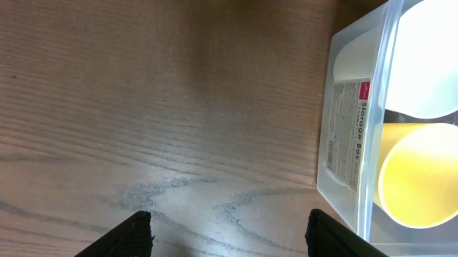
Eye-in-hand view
Pointing the fingers straight at the white cup located at (426, 92) calls for a shift of 14.3cm to the right and 2.3cm up.
From the end effector fingertips to the yellow cup located at (422, 180) it is 19.4cm.
Along where the gripper points, the separation between its tips and the white cup located at (426, 92) is 9.8cm.
